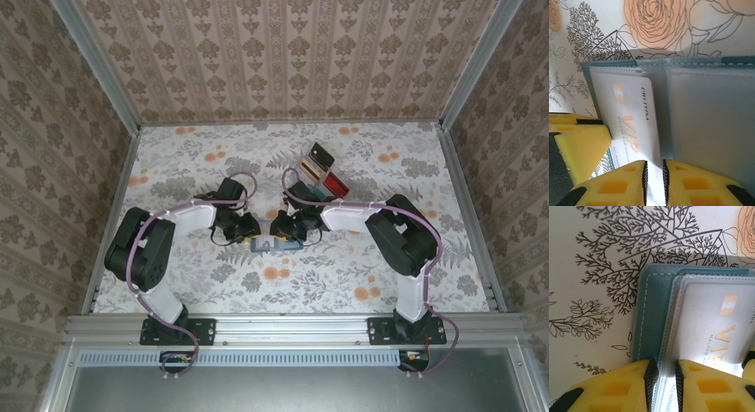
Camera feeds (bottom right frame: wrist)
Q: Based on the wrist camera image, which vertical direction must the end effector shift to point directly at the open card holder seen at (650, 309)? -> In this camera frame, the fingers aim at the open card holder seen at (650, 309) once they move up.
